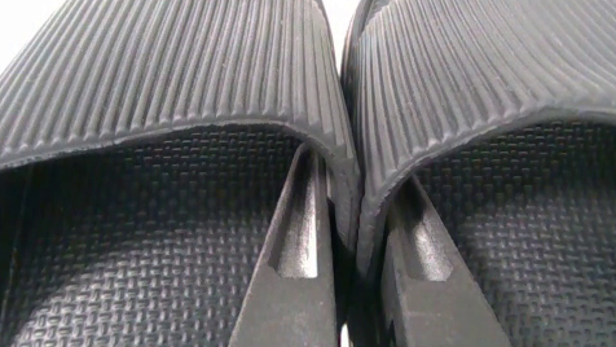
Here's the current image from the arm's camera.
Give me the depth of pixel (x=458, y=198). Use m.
Close to 0.113 metres.

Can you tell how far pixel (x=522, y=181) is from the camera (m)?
Roughly 0.121 metres from the viewpoint.

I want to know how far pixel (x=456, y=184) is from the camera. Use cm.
Roughly 11.2 centimetres from the viewpoint.

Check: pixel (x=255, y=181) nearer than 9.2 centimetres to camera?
No

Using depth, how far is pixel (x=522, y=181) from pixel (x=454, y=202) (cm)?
Close to 2.4 centimetres.

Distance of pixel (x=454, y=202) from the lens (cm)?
Looks like 11.4 centimetres.

